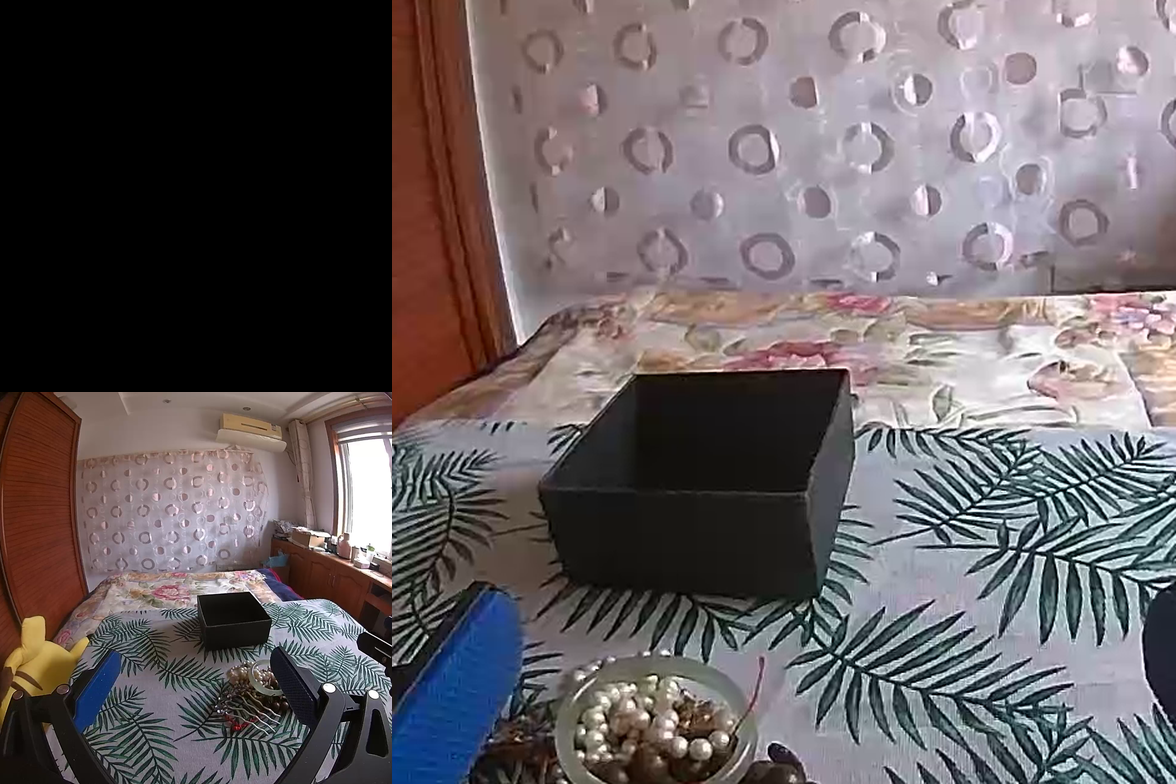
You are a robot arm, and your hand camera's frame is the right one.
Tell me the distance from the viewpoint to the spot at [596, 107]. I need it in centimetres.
The depth is 217.1cm.

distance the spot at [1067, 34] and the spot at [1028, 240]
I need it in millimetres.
I get 604mm.

